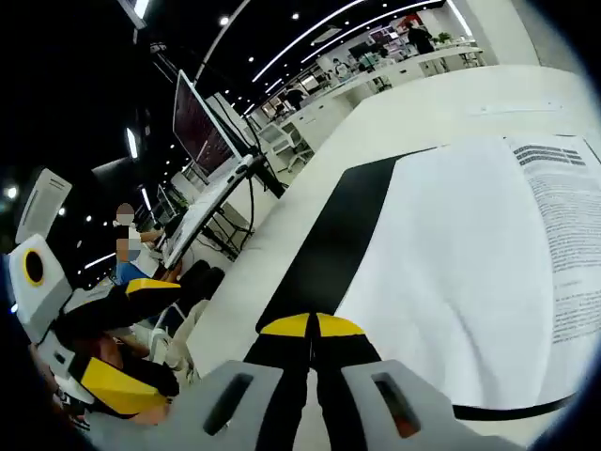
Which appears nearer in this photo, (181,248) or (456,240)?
(456,240)

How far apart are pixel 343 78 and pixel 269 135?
11.404 feet

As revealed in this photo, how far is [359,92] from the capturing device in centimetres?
254.7

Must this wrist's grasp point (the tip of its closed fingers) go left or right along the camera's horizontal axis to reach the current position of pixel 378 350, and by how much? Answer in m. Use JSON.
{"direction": "right", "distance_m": 0.049}

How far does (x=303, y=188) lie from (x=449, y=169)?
30.9cm

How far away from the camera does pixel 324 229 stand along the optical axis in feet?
0.925

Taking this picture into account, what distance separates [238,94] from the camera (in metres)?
4.402

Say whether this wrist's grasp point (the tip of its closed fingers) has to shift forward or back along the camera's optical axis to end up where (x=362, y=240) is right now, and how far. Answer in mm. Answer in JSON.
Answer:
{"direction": "forward", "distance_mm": 95}

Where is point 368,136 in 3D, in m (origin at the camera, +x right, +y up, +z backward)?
(0.144, 0.226, -0.426)

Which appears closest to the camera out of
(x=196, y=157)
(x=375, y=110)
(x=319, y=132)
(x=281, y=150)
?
(x=196, y=157)

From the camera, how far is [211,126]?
12.24 inches

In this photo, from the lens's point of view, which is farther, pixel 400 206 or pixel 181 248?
pixel 181 248

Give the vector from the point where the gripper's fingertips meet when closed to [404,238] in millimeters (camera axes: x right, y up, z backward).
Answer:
(91, 54, -56)

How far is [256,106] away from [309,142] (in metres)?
3.519

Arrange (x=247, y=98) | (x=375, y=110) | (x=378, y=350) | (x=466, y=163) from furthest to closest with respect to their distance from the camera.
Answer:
(x=247, y=98) → (x=375, y=110) → (x=466, y=163) → (x=378, y=350)

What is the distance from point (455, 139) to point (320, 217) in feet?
0.845

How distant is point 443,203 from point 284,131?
120.22 inches

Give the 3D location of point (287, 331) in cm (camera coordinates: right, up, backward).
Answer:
(-1.0, -4.8, -8.5)

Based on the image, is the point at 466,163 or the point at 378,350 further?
the point at 466,163

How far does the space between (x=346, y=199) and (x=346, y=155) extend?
0.574ft

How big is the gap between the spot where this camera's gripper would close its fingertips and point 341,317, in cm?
5.2

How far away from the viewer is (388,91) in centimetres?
69.6

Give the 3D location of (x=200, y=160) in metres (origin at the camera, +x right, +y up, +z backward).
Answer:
(-0.323, 0.210, -0.503)

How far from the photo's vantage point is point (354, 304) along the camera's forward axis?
6.62 inches

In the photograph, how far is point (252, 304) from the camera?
0.264 meters

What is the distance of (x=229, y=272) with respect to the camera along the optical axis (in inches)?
15.18

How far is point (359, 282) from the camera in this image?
7.18 inches
